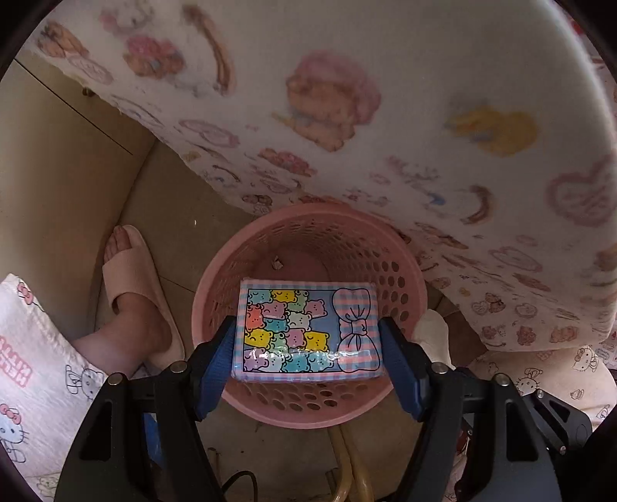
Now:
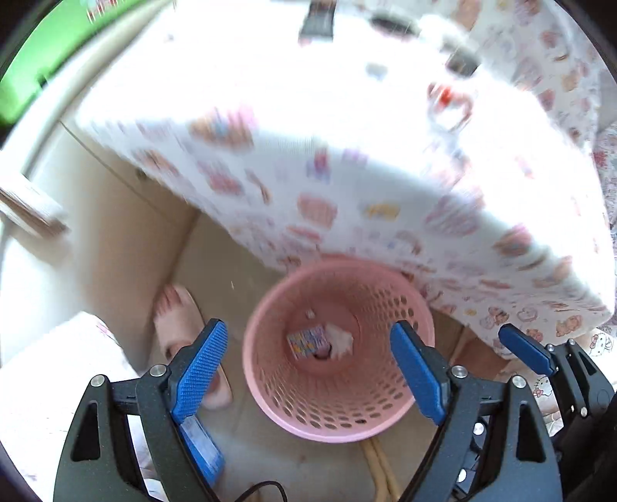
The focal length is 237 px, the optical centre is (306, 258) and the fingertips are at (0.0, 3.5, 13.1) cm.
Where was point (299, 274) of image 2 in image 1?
[272, 219]
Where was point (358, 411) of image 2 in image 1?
[328, 390]
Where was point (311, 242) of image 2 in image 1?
[292, 178]
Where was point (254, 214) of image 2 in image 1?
[208, 123]
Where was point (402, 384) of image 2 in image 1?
[381, 365]
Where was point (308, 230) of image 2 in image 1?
[293, 159]
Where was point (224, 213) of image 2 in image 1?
[166, 121]
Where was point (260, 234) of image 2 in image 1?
[221, 161]
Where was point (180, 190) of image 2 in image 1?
[102, 87]
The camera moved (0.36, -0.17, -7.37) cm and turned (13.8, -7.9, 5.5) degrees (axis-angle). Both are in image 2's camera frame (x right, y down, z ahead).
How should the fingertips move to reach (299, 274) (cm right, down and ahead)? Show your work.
In image 1: (272, 219)
Lens distortion: small
With the camera's turn undone = (272, 219) rotated by (-13.8, 7.9, -5.5) degrees = (304, 278)
Disparity in x = 304 − 299 = 5 px, too small to triangulate
Depth ≈ 27.8 cm
Right of the camera = (x − centre x) × depth ÷ focal length = (299 − 306) × 27.8 ÷ 237 = -0.8 cm
Down from the camera = (y − centre y) × depth ÷ focal length = (274 − 258) × 27.8 ÷ 237 = 1.9 cm
Offset = (right, down, depth) − fingertips = (-0.8, 1.9, 27.8) − (0.0, 3.5, 13.1) = (-0.8, -1.6, 14.7) cm
If I closed now, would that point be between the fingertips? no
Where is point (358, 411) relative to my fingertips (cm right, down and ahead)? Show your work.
In image 1: (328, 390)
Lens distortion: too large to triangulate
Depth ≈ 29.3 cm
Right of the camera ≈ 7.6 cm
Down from the camera ≈ 22.7 cm
Offset = (right, down, depth) − fingertips = (7.6, 22.7, 29.3) − (0.0, 3.5, 13.1) = (7.6, 19.2, 16.2) cm
If I closed now, would that point be between the fingertips? no
